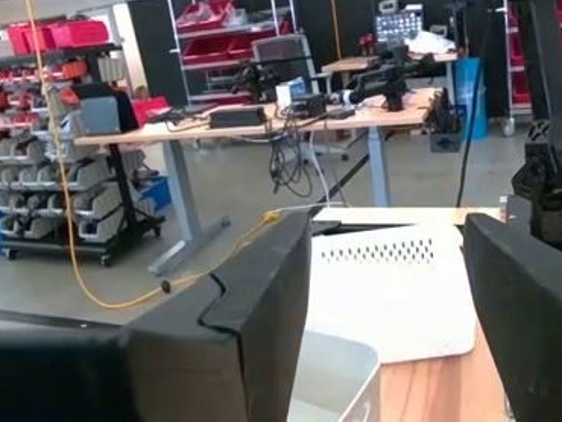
Operator: What is the distance that the fingertips are from the white perforated basket at [391, 301]?
Robot: about 38.4 cm
